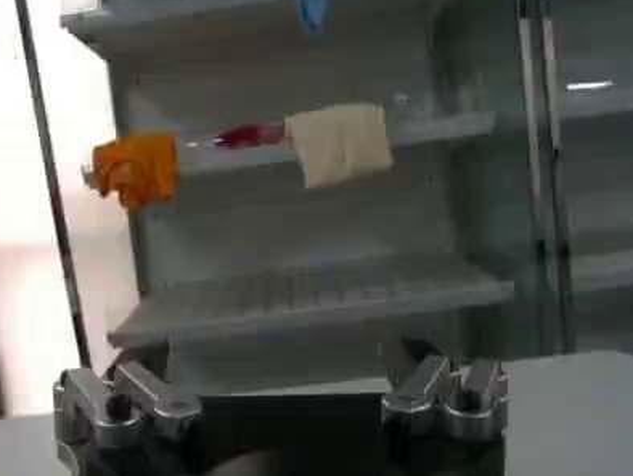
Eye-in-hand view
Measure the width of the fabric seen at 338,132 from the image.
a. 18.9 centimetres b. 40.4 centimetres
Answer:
a
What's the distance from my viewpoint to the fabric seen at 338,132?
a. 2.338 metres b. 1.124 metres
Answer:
b
